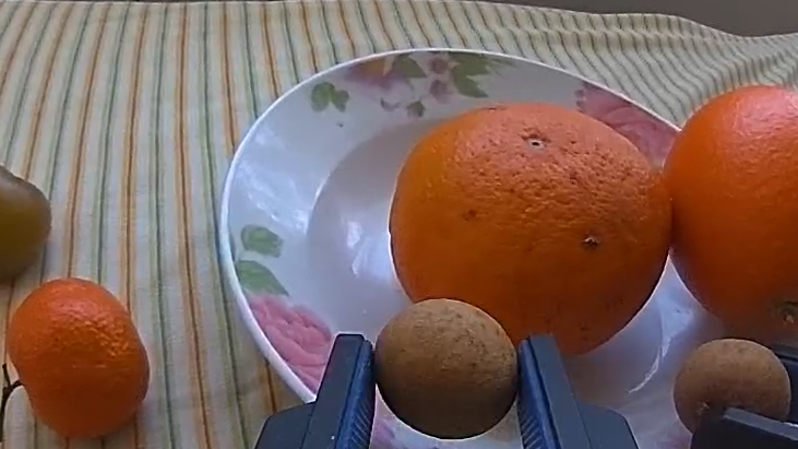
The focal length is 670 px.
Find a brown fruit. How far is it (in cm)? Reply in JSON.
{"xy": [443, 359], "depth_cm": 10.8}
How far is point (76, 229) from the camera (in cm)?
18.5
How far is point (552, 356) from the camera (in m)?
0.109
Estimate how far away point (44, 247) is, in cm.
17.8
